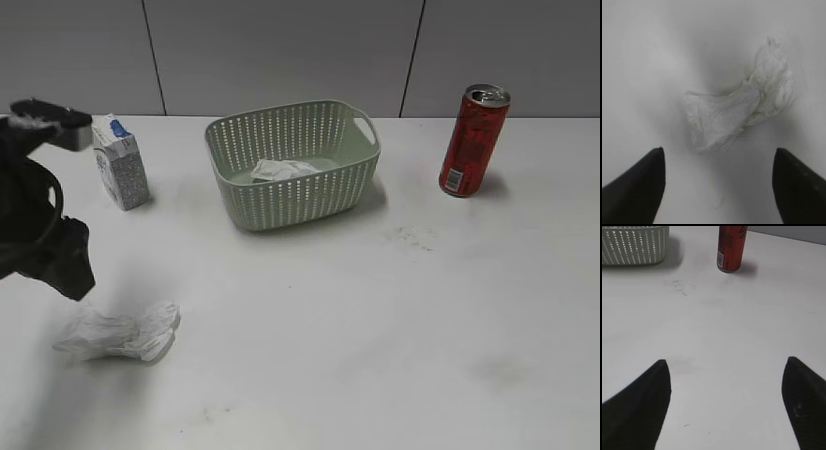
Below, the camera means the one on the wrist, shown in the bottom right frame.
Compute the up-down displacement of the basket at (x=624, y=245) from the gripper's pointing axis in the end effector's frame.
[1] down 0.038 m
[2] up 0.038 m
[2]

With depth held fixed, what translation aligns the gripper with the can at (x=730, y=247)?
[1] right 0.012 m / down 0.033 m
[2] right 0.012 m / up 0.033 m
[2]

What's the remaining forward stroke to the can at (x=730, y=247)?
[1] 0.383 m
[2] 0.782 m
[1]

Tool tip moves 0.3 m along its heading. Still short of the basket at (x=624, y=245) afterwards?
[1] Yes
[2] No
[1]

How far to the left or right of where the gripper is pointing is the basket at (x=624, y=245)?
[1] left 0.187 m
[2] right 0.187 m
[1]

